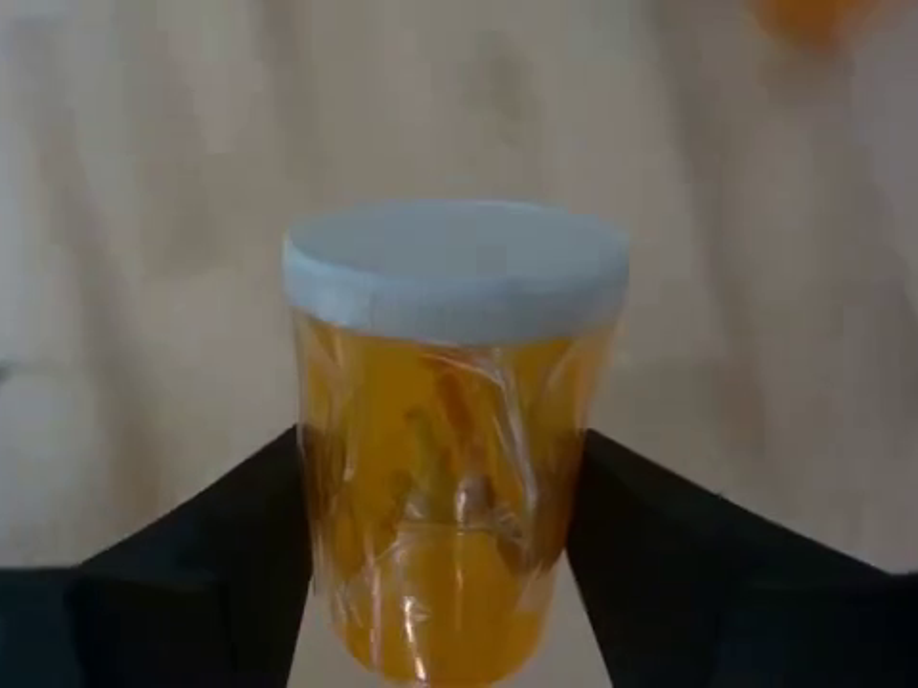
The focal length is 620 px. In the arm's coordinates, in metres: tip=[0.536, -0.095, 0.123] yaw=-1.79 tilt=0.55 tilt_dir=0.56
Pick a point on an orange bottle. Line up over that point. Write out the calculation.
Orange bottle: pixel (448, 438)
Going straight down, the gripper lands at: (445, 457)
Offset right in the picture ~ 0.012 m
Offset up in the picture ~ 0.007 m
Picture right, in the arm's axes = (cos(yaw), sin(yaw)) = (cos(-1.79), sin(-1.79)) = (-0.217, -0.976)
Picture up, in the arm's axes = (-sin(yaw), cos(yaw)) = (0.976, -0.217)
Move = offset right * picture right + offset up * picture up = 0.012 * (-0.217, -0.976) + 0.007 * (0.976, -0.217) = (0.004, -0.013) m
Goal = tip + move = (0.536, -0.095) + (0.004, -0.013) = (0.540, -0.108) m
Distance to move = sqrt(0.004**2 + (-0.013)**2) = 0.014 m
Already lined up (within 0.02 m)? 0.014 < 0.02, so yes
